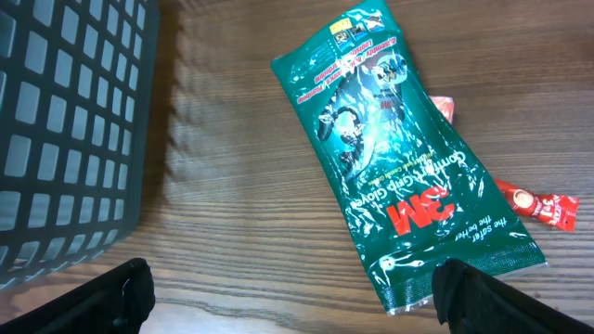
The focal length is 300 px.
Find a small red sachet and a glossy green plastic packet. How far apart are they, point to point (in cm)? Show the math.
Small red sachet: at (538, 204), depth ~ 28.4 cm
Glossy green plastic packet: at (390, 176), depth ~ 28.9 cm
Gap across the image ~ 14.4 cm
Depth gap = 28.9 - 28.4 = 0.5 cm
Straight-line distance = sqrt(gap across the image**2 + depth gap**2) = sqrt(14.4**2 + 0.5**2) = 14.4 cm
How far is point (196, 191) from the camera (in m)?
0.351
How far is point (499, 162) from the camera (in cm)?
31.0
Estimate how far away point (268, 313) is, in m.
0.319
